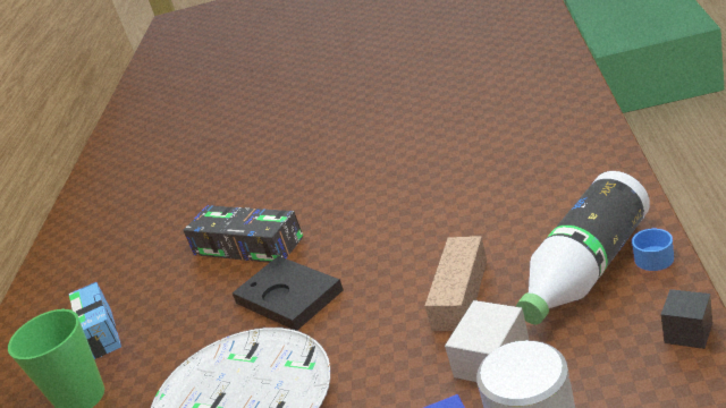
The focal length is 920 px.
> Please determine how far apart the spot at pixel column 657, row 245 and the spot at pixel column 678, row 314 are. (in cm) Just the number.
15.5
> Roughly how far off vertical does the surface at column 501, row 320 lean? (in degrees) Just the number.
90
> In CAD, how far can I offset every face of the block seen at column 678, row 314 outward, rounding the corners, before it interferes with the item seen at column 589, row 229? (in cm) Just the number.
7.9
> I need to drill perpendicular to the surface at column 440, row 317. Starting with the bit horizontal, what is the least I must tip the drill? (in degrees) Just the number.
0
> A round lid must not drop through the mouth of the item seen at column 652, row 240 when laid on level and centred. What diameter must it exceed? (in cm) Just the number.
3.7
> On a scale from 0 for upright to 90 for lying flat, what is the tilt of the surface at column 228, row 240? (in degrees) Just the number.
0
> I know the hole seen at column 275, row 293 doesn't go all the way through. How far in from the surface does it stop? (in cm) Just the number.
0.6
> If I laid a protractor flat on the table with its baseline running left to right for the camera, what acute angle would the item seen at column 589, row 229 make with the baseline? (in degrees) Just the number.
52
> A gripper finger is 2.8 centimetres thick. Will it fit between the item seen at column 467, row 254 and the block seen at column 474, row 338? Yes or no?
no
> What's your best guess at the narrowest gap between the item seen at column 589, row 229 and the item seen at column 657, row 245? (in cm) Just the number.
0.6
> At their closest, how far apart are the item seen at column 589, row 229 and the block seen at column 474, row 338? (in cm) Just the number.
0.5
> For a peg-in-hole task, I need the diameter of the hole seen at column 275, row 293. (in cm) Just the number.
3.4
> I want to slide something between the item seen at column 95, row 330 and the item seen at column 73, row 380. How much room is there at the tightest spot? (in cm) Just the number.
2.9
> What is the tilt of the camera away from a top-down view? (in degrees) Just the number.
59
